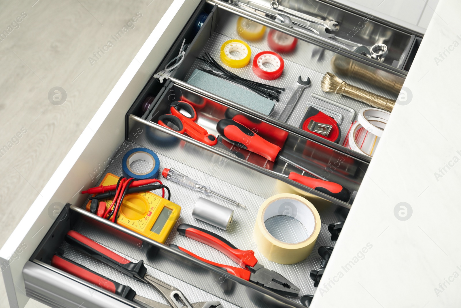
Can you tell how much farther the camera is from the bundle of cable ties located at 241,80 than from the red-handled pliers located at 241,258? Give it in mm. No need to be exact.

About 184 millimeters.

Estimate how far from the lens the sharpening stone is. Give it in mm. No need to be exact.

About 991 millimeters.

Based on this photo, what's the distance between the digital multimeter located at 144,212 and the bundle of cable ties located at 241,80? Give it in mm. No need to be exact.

About 297 millimeters.

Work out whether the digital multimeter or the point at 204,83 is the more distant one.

The point at 204,83.

